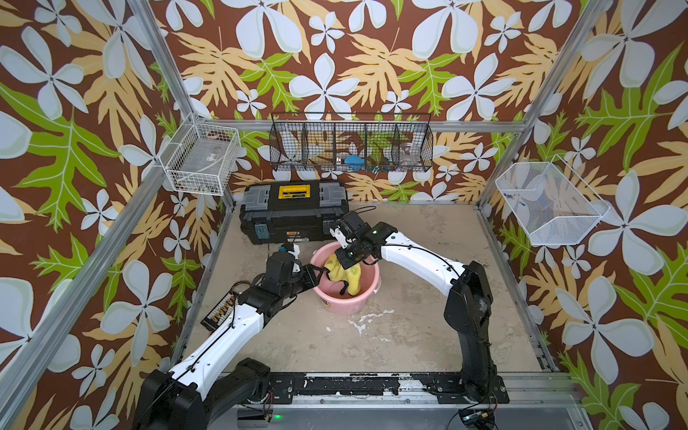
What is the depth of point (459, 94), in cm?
88.4
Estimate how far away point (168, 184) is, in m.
0.80
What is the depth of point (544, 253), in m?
0.88
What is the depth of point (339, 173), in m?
1.16
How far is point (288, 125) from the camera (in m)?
0.93
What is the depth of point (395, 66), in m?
0.81
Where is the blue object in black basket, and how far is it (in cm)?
(355, 162), 96.3 cm
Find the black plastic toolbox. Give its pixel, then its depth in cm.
(288, 210), 96.6 cm
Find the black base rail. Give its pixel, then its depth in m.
(276, 388), 0.752 m
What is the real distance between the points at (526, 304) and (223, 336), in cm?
102.7
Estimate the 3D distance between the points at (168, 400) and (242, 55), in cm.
88.6
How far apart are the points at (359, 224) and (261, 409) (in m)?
0.57
